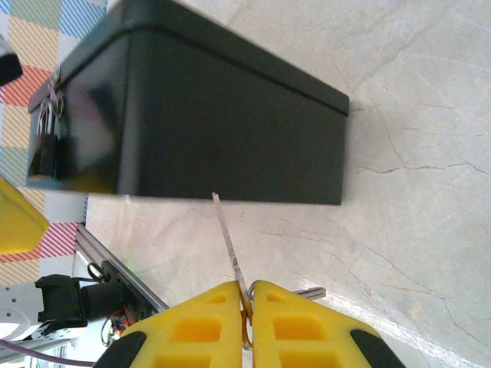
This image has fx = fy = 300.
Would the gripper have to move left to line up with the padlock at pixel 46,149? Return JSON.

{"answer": true}

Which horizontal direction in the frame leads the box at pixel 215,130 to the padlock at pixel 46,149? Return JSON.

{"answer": "left"}

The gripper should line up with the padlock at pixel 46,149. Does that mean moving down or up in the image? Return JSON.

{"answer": "up"}

